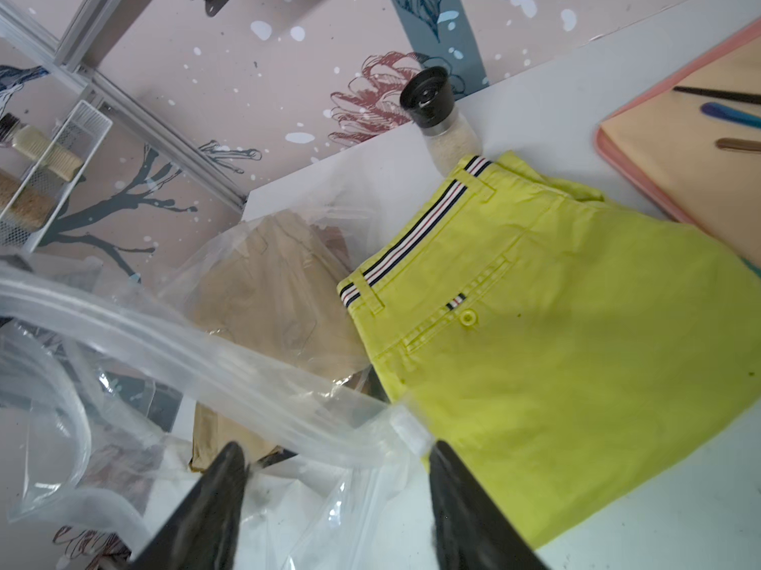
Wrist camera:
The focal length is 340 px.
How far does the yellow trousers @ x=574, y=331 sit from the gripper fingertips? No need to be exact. 25 cm
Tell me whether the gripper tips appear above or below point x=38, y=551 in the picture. above
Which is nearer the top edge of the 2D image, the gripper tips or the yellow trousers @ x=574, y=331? the yellow trousers @ x=574, y=331
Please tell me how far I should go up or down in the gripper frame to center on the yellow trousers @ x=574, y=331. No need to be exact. down by 7 cm
